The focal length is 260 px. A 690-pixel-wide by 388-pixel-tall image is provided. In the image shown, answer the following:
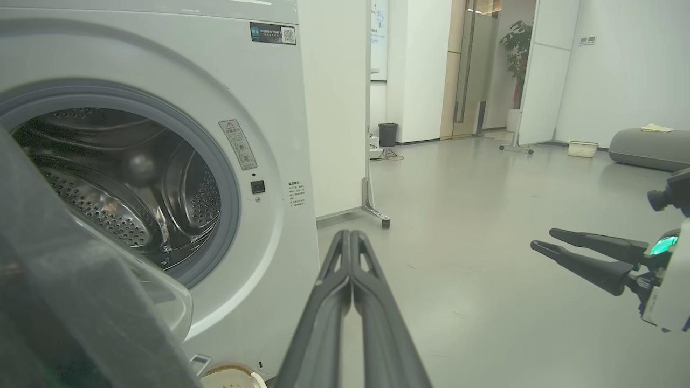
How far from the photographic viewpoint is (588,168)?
8.174 ft

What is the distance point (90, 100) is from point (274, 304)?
407 millimetres

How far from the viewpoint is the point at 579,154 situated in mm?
3005

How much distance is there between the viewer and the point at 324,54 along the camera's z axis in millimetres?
1054

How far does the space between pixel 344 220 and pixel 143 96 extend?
1096 mm

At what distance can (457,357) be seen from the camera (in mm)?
654

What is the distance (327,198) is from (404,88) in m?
2.587

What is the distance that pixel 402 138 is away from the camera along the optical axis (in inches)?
138.42

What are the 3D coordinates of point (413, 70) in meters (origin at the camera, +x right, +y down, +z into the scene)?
(0.827, -1.658, 3.241)

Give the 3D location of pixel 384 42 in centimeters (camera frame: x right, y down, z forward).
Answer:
(49.2, -205.6, 332.0)

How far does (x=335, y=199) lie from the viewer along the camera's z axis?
1.308 m

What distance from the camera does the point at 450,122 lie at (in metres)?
3.818

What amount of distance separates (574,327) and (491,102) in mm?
4127

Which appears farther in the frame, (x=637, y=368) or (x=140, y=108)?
(x=637, y=368)

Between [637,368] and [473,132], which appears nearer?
[637,368]

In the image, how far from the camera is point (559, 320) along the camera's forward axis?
0.761m

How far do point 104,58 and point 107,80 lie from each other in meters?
0.022

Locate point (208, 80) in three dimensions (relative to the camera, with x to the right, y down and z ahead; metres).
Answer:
(-0.180, -0.165, 0.346)

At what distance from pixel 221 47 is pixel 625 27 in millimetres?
3948

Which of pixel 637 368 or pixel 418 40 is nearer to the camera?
pixel 637 368

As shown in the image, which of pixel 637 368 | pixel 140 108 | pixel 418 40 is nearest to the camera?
pixel 140 108

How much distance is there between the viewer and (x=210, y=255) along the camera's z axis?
43.4 cm

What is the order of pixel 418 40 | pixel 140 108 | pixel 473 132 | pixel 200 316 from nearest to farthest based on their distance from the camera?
1. pixel 140 108
2. pixel 200 316
3. pixel 418 40
4. pixel 473 132
